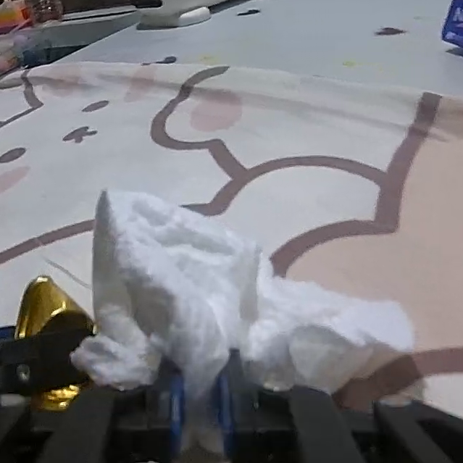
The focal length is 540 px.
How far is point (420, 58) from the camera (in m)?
0.412
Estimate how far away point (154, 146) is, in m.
0.357
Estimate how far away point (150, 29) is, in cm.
71.9
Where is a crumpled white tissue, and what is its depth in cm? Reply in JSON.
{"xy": [193, 300], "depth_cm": 12.8}
